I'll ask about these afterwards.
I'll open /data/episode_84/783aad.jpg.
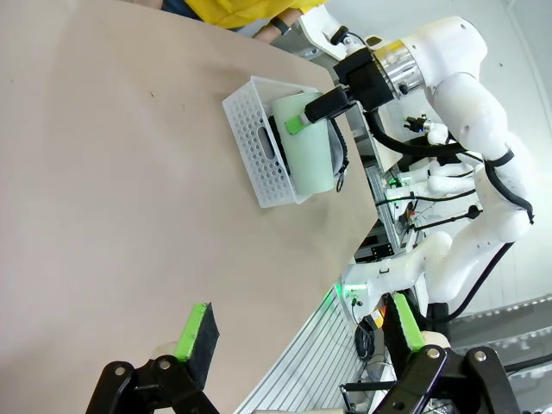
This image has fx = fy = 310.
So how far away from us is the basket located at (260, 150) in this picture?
493 mm.
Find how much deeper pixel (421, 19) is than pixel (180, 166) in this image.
2114 mm.
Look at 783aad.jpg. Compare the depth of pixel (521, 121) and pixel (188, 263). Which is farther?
Pixel (521, 121).
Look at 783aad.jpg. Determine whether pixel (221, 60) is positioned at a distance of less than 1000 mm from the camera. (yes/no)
Yes.
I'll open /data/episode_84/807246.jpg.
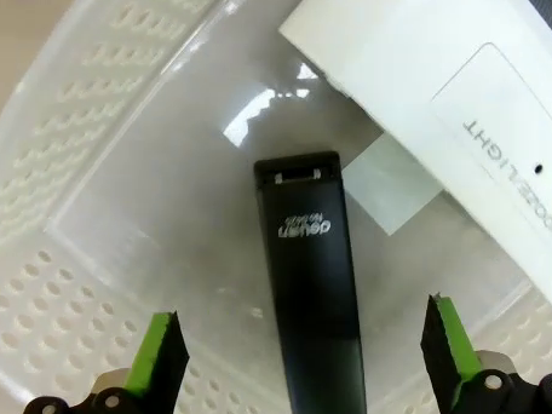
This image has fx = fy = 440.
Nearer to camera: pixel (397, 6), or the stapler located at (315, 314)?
Pixel (397, 6).
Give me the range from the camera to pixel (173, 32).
139 mm.
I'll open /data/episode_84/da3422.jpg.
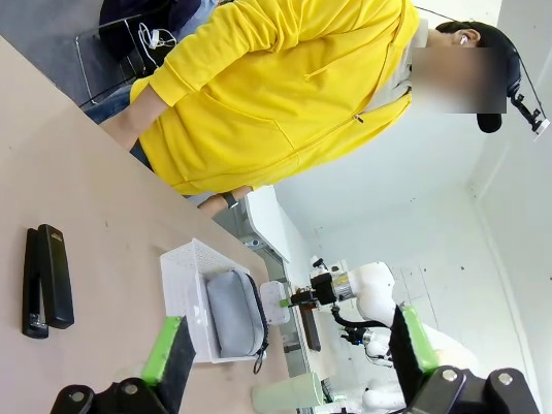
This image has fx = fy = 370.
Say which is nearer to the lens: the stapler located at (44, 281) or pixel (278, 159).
The stapler located at (44, 281).
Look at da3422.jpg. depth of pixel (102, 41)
2152 mm.
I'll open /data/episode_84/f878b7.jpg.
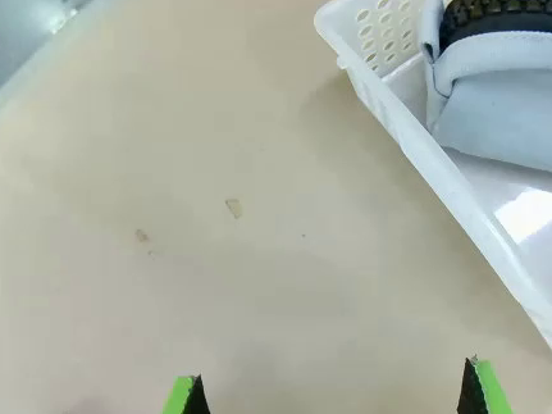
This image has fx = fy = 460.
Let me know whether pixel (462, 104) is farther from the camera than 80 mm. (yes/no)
Yes.
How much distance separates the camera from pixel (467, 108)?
195 mm.
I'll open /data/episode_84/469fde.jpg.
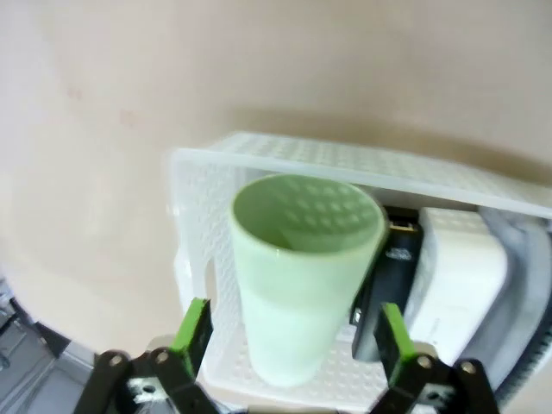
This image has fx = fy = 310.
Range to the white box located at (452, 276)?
149 mm.
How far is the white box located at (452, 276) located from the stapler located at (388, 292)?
51 mm.
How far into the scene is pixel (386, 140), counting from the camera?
192 mm.
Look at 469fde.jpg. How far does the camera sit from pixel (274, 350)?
194 mm.
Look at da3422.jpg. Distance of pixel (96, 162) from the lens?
531 mm.
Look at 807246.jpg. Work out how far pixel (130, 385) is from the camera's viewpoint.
105 mm.
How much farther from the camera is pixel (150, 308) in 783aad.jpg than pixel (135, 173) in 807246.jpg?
136 mm.
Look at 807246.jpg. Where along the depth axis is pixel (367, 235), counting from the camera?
184 mm.
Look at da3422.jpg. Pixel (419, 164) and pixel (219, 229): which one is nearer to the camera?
Pixel (219, 229).
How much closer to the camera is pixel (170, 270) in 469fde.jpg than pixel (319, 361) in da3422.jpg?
1746 mm.
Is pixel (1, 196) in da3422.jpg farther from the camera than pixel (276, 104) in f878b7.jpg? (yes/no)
Yes.
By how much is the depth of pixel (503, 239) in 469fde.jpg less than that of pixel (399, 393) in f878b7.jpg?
78 mm.
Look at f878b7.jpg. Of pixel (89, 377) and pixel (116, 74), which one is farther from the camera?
Pixel (116, 74).
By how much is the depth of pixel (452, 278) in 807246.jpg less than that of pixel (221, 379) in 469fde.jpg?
53 mm.
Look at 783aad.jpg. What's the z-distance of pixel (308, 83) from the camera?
875 mm.
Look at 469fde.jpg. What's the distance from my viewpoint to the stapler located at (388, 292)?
192 mm.
